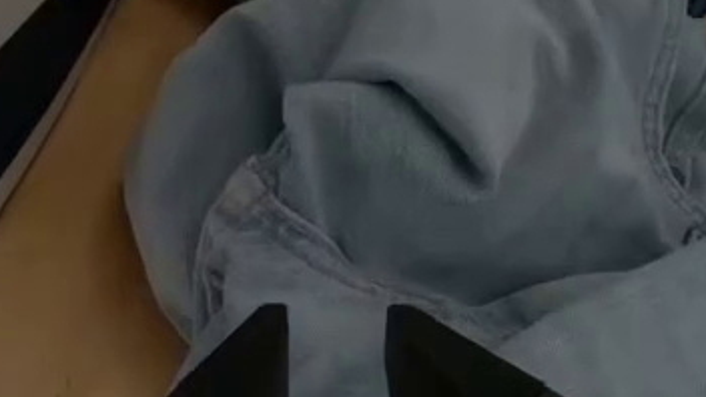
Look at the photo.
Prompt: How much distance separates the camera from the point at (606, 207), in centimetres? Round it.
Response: 22 centimetres

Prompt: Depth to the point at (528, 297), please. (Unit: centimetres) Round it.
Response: 21 centimetres

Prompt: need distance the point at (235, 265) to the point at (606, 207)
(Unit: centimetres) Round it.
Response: 12 centimetres

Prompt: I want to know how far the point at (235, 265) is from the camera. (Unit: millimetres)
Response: 185 millimetres

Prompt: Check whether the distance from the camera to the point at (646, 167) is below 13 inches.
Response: yes

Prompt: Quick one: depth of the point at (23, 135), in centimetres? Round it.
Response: 24 centimetres

